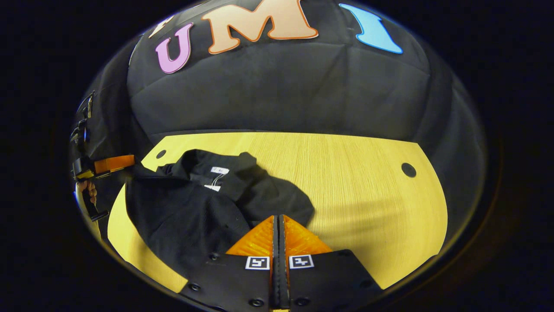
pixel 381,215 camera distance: 17.9 cm
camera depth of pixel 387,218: 17.2 cm
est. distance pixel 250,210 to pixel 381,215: 22.6 cm
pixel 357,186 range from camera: 23.6 cm
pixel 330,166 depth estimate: 28.6 cm
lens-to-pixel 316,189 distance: 24.6 cm
